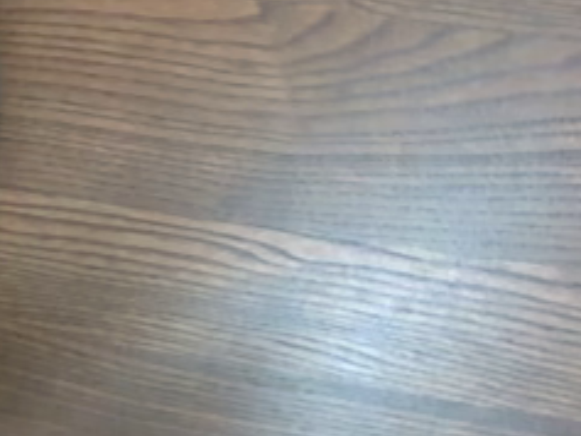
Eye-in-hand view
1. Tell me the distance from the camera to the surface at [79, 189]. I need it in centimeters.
40.8 cm
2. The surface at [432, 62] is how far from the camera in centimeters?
43.9 cm
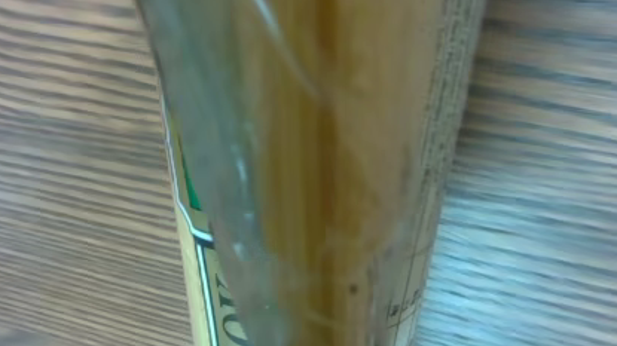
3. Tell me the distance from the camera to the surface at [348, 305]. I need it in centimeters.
6.6 cm
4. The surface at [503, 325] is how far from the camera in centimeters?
11.9 cm
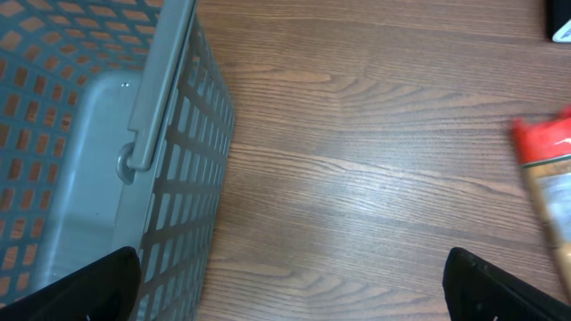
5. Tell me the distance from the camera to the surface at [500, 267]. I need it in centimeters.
37.5 cm
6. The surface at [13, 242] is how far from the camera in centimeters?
36.0 cm
